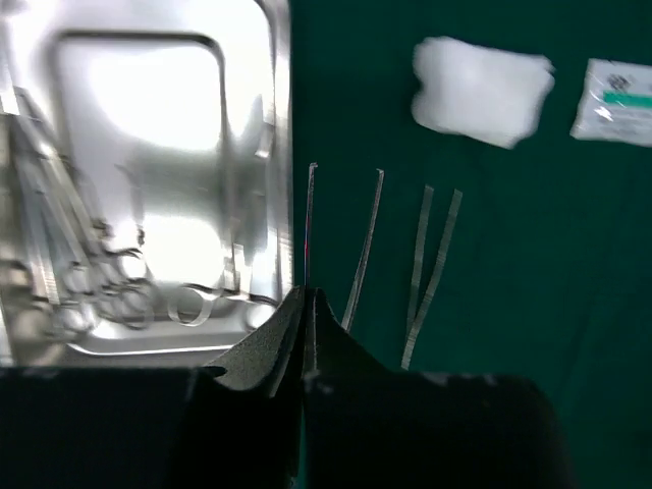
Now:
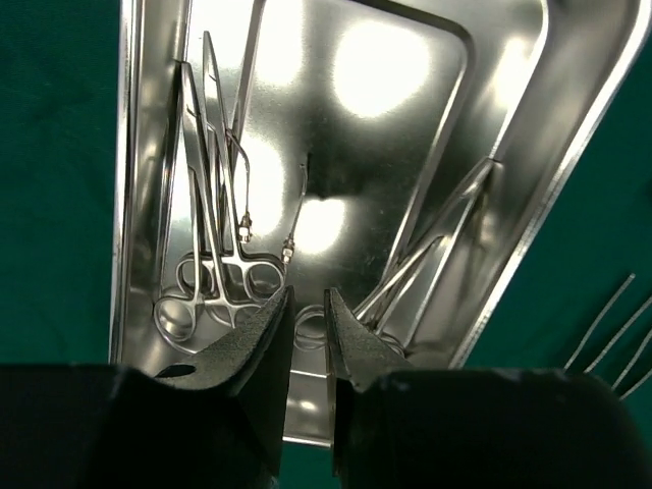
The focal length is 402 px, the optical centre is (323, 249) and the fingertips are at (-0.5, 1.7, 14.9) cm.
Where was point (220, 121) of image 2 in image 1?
[52, 151]
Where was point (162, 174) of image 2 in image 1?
[18, 204]
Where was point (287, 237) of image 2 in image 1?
[138, 230]
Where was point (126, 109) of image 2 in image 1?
out of view
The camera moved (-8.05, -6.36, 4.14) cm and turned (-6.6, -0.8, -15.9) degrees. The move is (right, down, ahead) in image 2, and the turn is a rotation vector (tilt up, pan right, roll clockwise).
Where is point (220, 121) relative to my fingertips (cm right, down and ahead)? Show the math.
In image 1: (52, 151)
Lens distortion: small
With the camera's turn undone = (52, 151) rotated by (6.6, 0.8, 15.9) degrees = (93, 28)
Shift in x = 93 - 220 = -127 px
Pixels from centre = 93 - 323 = -230 px
Depth = (focal length * move right - pixels from centre * move ahead) / shift = (402 * (-8.05) - (-230) * 4.14) / (-127) = (-3236.1 - (-952.2)) / (-127) = -2283.9 / (-127) = 18.0 cm
Right of the camera = (x - centre x) * depth / focal length = (220 - 323) * 18.0 / 402 = -4.6 cm
Down from the camera = (y - centre y) * depth / focal length = (121 - 249) * 18.0 / 402 = -5.7 cm
From the fingertips = (right, down, depth) - fingertips = (-4.6, -5.7, 18.0) - (-0.5, 1.7, 14.9) = (-4.1, -7.4, 3.1) cm
Is that point where the fingertips would close? no
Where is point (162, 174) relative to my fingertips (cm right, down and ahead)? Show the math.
In image 1: (18, 204)
Lens distortion: small
With the camera's turn undone = (18, 204) rotated by (6.6, 0.8, 15.9) degrees = (48, 74)
Shift in x = 48 - 162 = -114 px
Pixels from centre = 48 - 323 = -275 px
Depth = (focal length * move right - pixels from centre * move ahead) / shift = (402 * (-8.05) - (-275) * 4.14) / (-114) = (-3236.1 - (-1138.5)) / (-114) = -2097.6 / (-114) = 18.4 cm
Right of the camera = (x - centre x) * depth / focal length = (162 - 323) * 18.4 / 402 = -7.4 cm
Down from the camera = (y - centre y) * depth / focal length = (174 - 249) * 18.4 / 402 = -3.4 cm
From the fingertips = (right, down, depth) - fingertips = (-7.4, -3.4, 18.4) - (-0.5, 1.7, 14.9) = (-6.9, -5.1, 3.5) cm
Is that point where the fingertips would close? no
